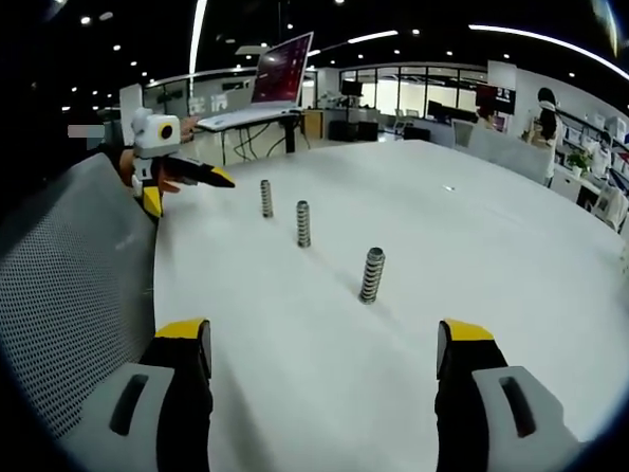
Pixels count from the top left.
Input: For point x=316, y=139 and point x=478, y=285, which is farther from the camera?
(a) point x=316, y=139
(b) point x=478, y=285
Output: a
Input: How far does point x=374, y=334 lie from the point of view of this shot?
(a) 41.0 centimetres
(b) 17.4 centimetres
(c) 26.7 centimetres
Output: b
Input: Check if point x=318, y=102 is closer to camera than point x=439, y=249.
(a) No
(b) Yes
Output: a
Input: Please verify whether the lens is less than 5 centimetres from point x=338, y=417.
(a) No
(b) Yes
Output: a
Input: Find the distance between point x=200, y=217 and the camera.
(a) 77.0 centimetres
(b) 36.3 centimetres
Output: b
